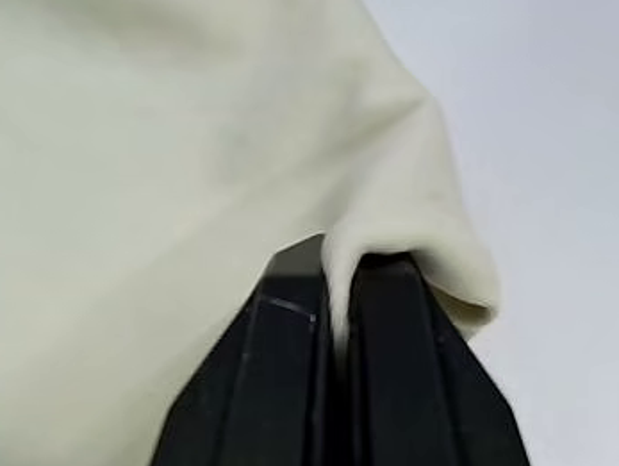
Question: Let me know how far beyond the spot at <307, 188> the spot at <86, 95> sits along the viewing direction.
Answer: 2.1 centimeters.

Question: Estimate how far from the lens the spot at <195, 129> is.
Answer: 13.3 centimeters.

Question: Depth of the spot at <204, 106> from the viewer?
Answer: 13.7 centimeters.

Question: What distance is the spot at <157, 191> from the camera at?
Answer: 12.3 centimeters.

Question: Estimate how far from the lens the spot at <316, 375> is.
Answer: 6.6 centimeters.

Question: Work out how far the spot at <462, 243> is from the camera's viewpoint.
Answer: 10.1 centimeters.

